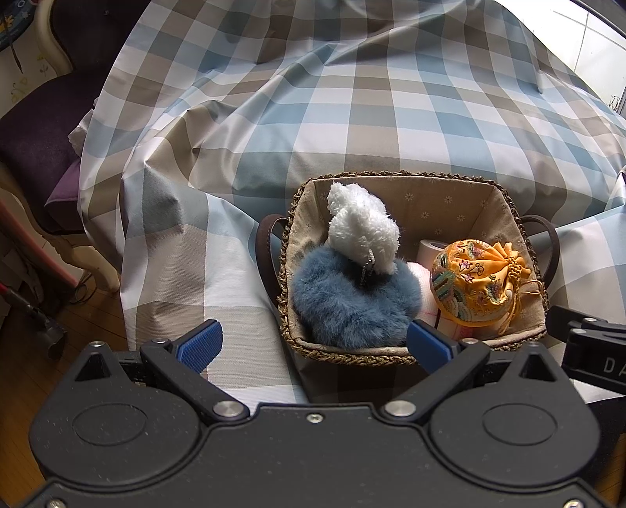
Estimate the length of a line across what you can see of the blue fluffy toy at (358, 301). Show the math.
True size ~ 10.0 cm
Endpoints: (291, 289), (417, 313)
Apparent size = sqrt((417 - 291)**2 + (313 - 289)**2) = 128 px
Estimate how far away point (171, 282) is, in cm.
19.2
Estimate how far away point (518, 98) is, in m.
0.416
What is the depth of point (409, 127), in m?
0.340
